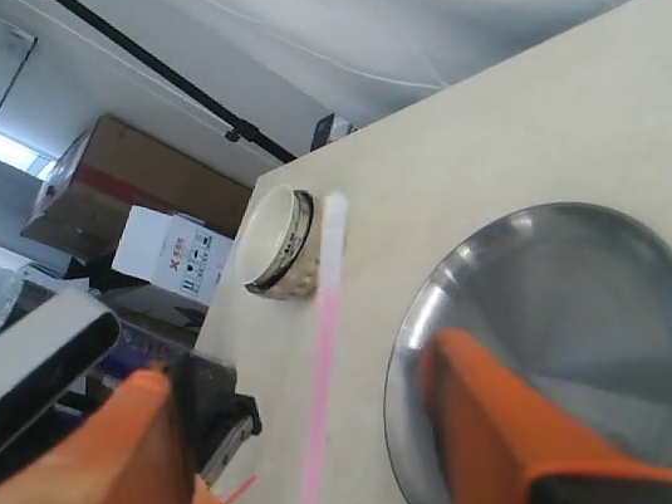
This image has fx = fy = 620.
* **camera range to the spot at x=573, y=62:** 57.6 cm
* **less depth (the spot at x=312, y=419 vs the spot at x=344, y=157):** the spot at x=312, y=419
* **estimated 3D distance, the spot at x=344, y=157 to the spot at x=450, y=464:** 74.9 cm
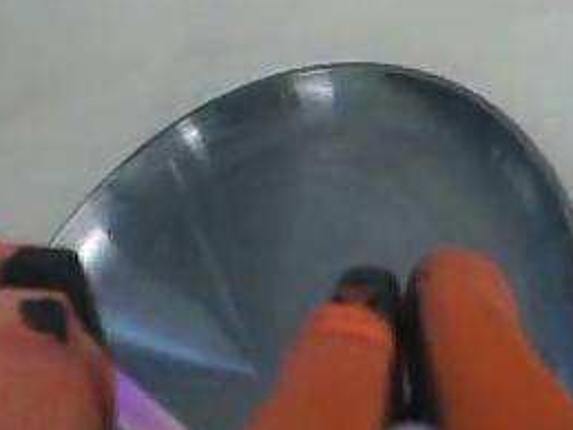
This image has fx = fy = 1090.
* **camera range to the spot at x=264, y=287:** 44.1 cm
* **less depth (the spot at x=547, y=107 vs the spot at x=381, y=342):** the spot at x=381, y=342
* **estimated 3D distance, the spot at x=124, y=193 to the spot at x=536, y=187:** 19.3 cm
